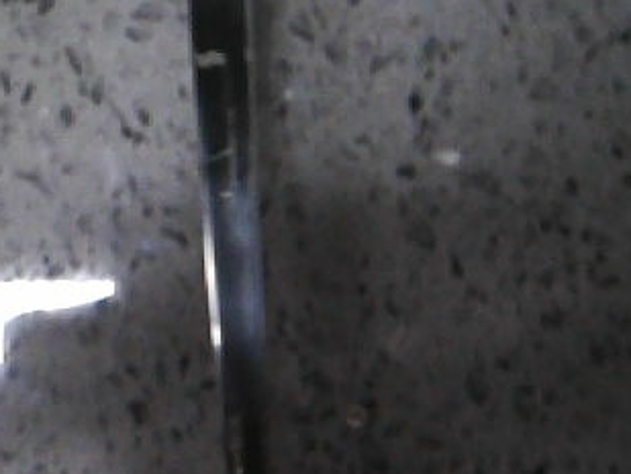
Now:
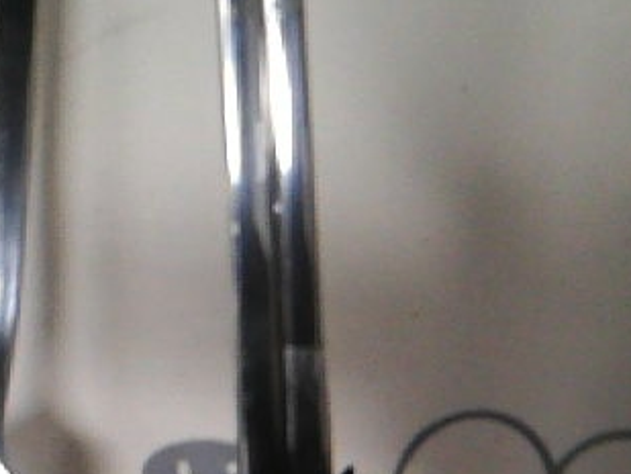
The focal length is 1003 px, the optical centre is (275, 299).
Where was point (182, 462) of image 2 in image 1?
out of view
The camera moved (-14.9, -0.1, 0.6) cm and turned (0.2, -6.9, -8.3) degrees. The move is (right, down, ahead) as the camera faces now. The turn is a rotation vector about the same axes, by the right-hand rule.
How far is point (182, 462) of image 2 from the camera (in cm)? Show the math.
Match in image 1: out of view, so can't triangulate
Estimated depth ≈ 17.0 cm
